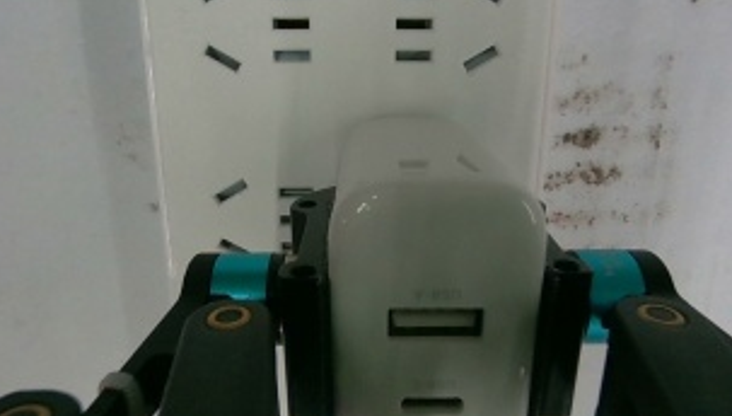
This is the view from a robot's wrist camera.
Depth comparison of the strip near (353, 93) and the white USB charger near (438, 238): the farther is the strip.
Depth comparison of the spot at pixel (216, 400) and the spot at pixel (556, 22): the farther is the spot at pixel (556, 22).
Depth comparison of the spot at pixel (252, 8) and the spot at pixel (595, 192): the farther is the spot at pixel (595, 192).
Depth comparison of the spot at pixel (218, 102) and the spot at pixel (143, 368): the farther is the spot at pixel (218, 102).
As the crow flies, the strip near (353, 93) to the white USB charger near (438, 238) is 0.051 m.
